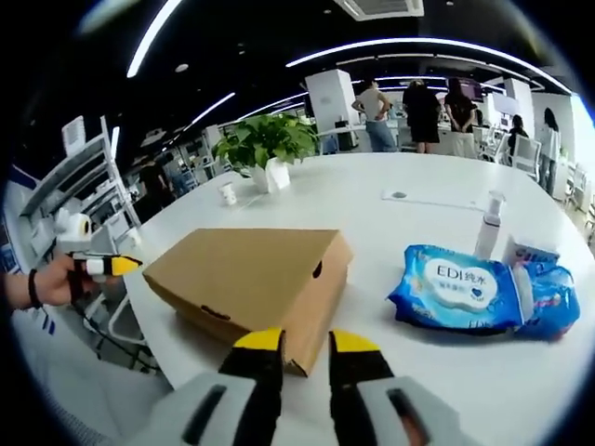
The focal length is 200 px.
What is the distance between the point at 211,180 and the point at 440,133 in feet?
9.447

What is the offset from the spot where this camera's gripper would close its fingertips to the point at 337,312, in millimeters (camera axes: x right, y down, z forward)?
(29, 40, 114)

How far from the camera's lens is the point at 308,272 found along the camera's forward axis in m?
0.155

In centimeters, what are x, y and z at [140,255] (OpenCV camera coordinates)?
(-67.8, 6.7, 59.2)

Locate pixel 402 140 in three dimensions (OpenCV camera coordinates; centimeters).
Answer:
(149.0, -153.6, 250.1)

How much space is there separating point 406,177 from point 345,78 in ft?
18.834

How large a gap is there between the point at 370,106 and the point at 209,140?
5.623 meters

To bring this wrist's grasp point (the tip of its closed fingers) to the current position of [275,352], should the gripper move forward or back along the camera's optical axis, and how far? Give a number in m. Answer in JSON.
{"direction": "back", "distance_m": 0.045}

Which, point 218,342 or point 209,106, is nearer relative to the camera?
point 218,342

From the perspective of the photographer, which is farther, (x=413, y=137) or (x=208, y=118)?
(x=208, y=118)

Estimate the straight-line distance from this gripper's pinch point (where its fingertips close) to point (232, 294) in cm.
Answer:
7.6

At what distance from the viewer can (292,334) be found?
129 mm

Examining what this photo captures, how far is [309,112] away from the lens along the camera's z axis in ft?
16.887

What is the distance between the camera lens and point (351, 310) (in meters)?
0.238

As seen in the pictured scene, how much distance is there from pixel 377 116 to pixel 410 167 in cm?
212.8

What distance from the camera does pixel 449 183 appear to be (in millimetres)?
473

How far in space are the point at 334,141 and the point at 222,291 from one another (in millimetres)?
4598

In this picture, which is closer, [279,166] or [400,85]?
[279,166]

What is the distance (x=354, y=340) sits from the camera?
0.096m

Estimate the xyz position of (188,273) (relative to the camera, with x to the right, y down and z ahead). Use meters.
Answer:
(-0.131, 0.038, 0.189)

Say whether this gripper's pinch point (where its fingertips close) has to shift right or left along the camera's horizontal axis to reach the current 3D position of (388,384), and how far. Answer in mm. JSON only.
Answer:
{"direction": "right", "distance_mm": 21}

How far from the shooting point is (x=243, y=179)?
1117 millimetres

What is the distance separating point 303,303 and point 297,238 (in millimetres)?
81

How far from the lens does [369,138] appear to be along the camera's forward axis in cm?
257.7

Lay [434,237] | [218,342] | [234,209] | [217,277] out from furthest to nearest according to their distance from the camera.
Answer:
[234,209]
[434,237]
[218,342]
[217,277]

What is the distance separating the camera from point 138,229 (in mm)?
1037

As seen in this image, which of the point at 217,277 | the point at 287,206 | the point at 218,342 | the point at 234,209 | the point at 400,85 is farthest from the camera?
the point at 400,85
